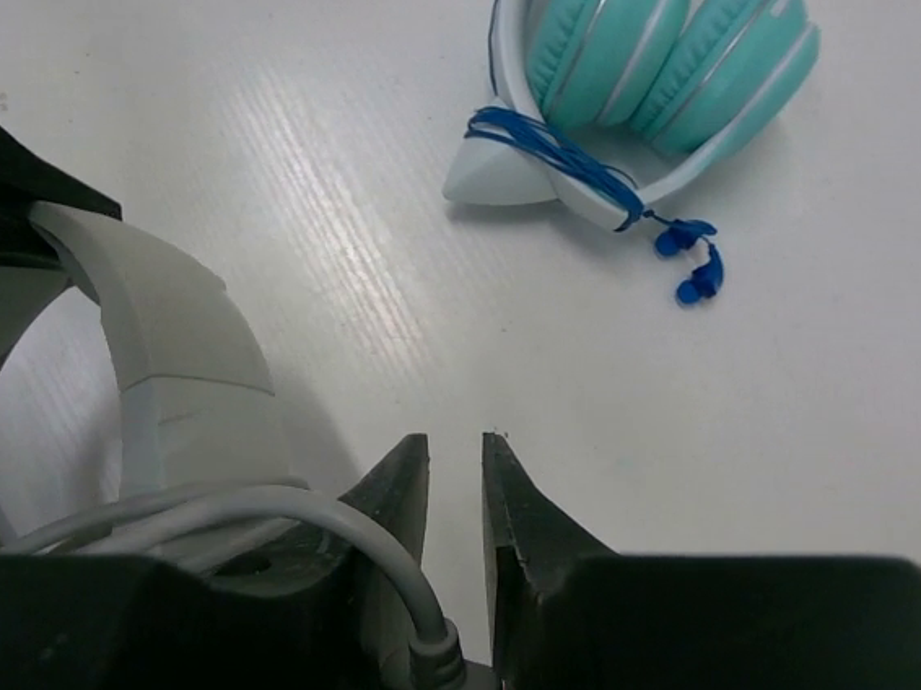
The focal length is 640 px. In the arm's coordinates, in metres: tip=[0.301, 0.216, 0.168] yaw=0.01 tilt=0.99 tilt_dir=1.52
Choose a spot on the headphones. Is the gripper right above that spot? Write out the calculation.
Headphones: pixel (584, 52)
Where the gripper would land: (435, 446)
Offset right in the picture ~ 0.056 m
Offset up in the picture ~ 0.155 m
Picture right, in the arm's axes = (cos(yaw), sin(yaw)) = (cos(0.01), sin(0.01)) = (1.000, 0.010)
Picture up, in the arm's axes = (-sin(yaw), cos(yaw)) = (-0.010, 1.000)
Move = offset right * picture right + offset up * picture up = 0.056 * (1.000, 0.010) + 0.155 * (-0.010, 1.000) = (0.054, 0.156) m
New position = tip + move = (0.301, 0.216) + (0.054, 0.156) = (0.355, 0.372) m
Length of the move = sqrt(0.054**2 + 0.156**2) = 0.165 m
Lined up (within 0.02 m)? 0.165 >= 0.02, so no
